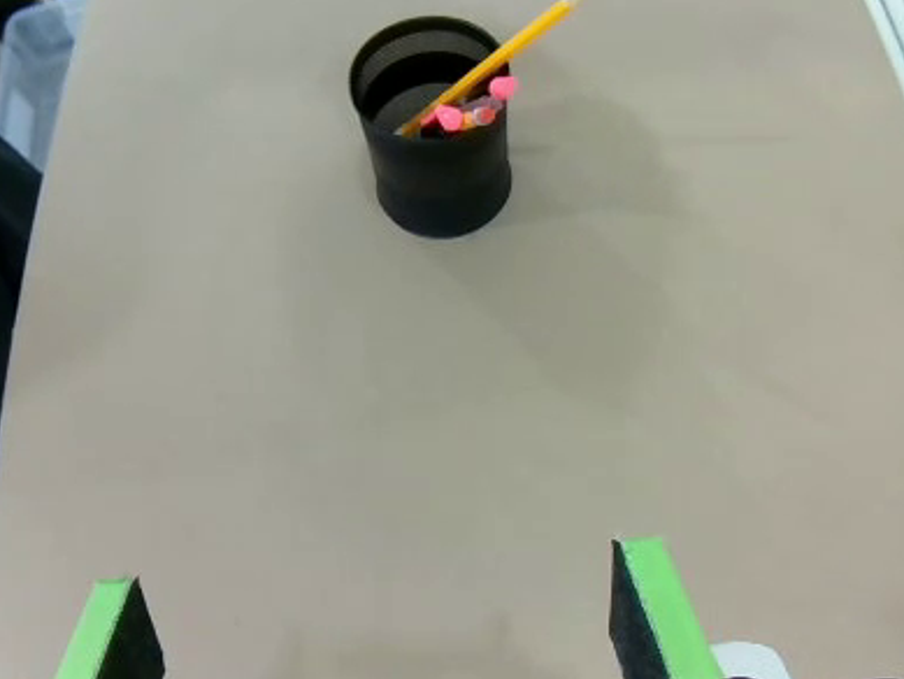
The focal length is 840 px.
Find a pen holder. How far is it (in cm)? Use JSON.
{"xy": [440, 182], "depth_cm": 43.7}
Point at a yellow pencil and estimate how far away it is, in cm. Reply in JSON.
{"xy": [491, 61], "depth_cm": 37.5}
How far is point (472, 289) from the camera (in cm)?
47.8
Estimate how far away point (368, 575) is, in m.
0.430
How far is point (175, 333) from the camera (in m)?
0.499
